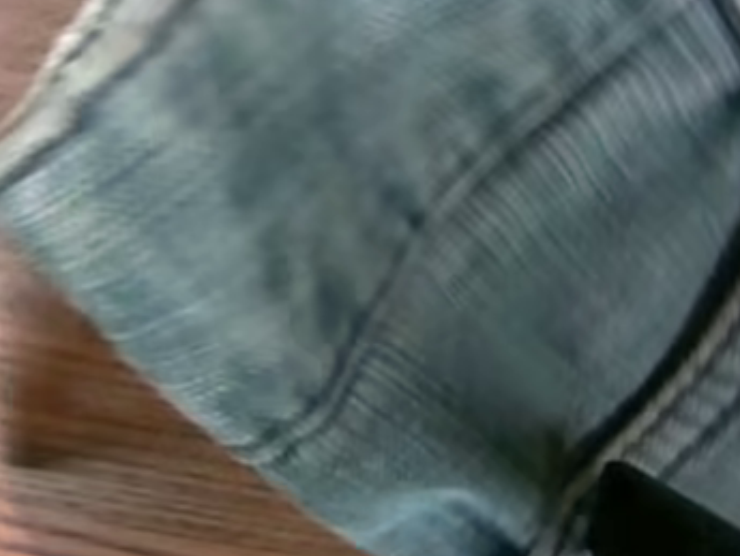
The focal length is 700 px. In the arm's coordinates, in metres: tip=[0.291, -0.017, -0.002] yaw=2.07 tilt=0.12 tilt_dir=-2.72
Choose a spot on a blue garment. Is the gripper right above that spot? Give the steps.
Blue garment: pixel (475, 164)
Spot straight below the gripper: (283, 457)
Error right in the image ~ 0.024 m
Error up in the image ~ 0.045 m
Image right, in the arm's axes = (cos(yaw), sin(yaw)) = (cos(2.07), sin(2.07)) = (-0.479, 0.878)
Image up, in the arm's axes = (-sin(yaw), cos(yaw)) = (-0.878, -0.479)
Move = error right * image right + error up * image up = 0.024 * (-0.479, 0.878) + 0.045 * (-0.878, -0.479) = (-0.051, 0.000) m
New position = tip + move = (0.291, -0.017) + (-0.051, 0.000) = (0.240, -0.017) m
Distance to move = sqrt((-0.051)**2 + 0.000**2) = 0.051 m
Lined up (within 0.02 m)? 0.051 >= 0.02, so no
